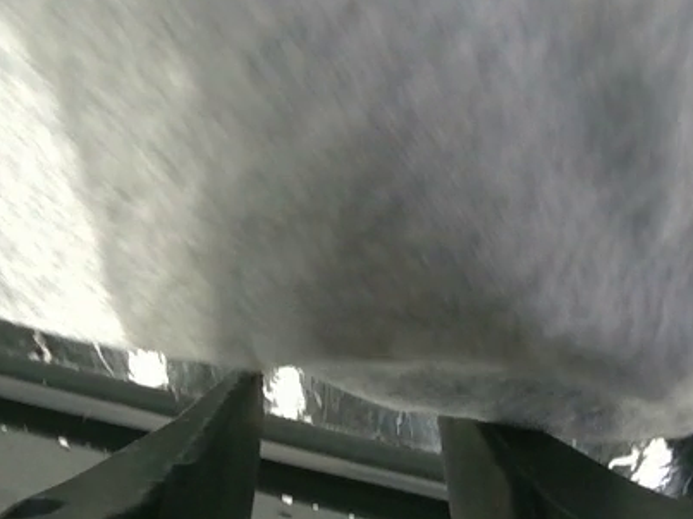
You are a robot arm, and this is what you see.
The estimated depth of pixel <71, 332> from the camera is 4.5 inches.
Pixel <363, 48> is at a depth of 2.7 inches.
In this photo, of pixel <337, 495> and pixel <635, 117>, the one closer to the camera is pixel <635, 117>.
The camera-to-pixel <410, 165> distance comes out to 2.9 inches.
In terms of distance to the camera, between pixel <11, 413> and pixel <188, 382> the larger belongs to pixel <11, 413>.
